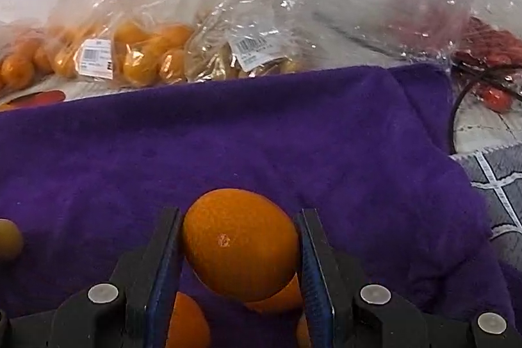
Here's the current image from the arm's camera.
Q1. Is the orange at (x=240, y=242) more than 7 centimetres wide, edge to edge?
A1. No.

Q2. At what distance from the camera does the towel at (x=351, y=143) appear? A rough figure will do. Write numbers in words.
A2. Twenty-five centimetres.

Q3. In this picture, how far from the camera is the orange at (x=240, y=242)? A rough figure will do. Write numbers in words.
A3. Ten centimetres.

